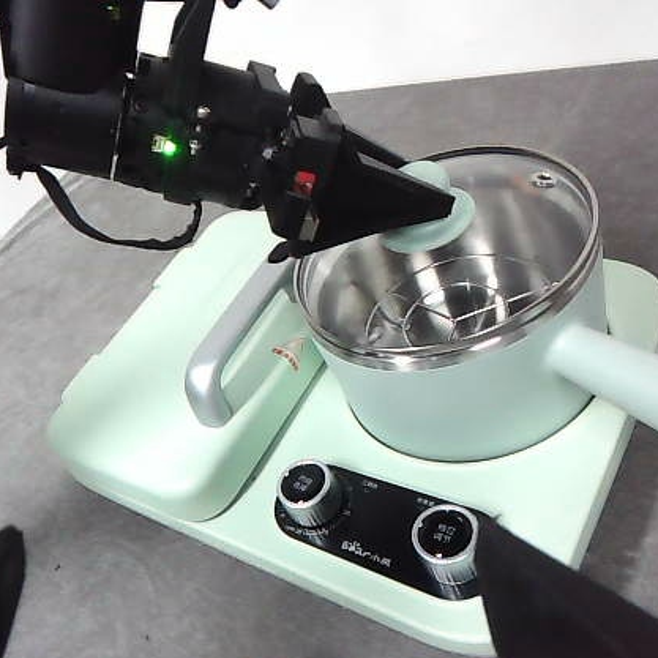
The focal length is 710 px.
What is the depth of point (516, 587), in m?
0.104
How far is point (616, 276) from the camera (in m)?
0.422
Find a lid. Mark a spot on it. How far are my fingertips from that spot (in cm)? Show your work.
Where the fingertips would meet: at (255, 547), depth ≈ 12.3 cm
Lid: at (392, 300), depth ≈ 38.3 cm
Ahead = object depth - fingertip depth = 38.3 - 12.3 = 26.0 cm
Right of the fingertips ≈ 7.6 cm
Down from the fingertips ≈ -7.1 cm
Total distance = sqrt(ahead^2 + right^2 + down^2) = sqrt(26.0^2 + 7.6^2 + (-7.1)^2) = 28.0 cm
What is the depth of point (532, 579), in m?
0.099
